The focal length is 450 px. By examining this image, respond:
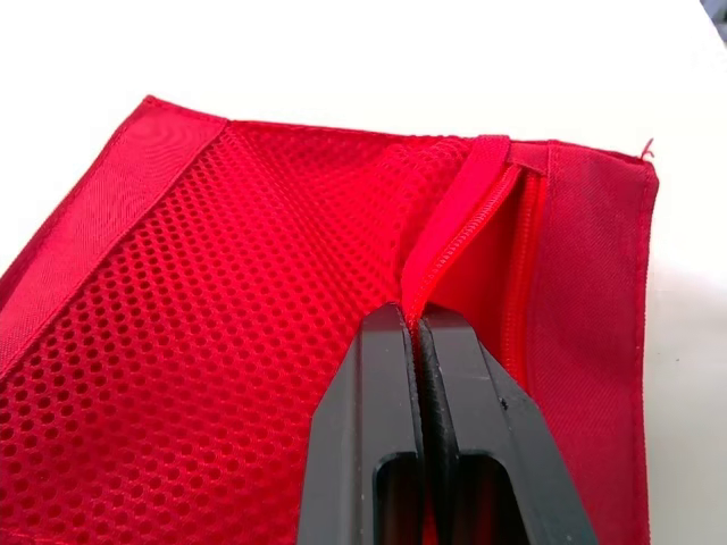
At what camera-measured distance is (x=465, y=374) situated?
6.7cm

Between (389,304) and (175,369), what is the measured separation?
0.05m

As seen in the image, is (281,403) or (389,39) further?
(389,39)

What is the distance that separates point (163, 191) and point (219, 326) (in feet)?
0.17

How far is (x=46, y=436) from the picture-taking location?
0.313 feet

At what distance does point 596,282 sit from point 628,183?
0.03m

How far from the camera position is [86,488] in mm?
91

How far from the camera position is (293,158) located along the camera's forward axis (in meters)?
0.14

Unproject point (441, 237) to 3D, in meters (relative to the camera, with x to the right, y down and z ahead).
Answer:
(0.017, -0.009, 0.101)

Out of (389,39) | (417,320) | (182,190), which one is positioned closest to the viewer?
(417,320)

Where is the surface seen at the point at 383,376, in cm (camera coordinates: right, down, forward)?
(0.3, 1.5, 6.7)

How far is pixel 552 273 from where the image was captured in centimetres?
10.4

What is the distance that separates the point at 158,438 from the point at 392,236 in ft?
0.23

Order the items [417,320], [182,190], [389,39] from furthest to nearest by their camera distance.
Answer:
[389,39], [182,190], [417,320]

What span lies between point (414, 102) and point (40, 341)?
0.20 metres

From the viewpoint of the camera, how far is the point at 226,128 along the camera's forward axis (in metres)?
0.15

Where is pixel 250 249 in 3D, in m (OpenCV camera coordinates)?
(-0.031, -0.007, 0.120)

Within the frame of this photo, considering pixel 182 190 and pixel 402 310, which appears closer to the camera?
pixel 402 310

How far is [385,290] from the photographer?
0.357 ft

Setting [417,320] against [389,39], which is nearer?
[417,320]

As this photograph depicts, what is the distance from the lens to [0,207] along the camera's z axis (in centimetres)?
15.5

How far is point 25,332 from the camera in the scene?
109 mm

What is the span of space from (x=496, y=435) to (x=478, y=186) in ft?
0.20
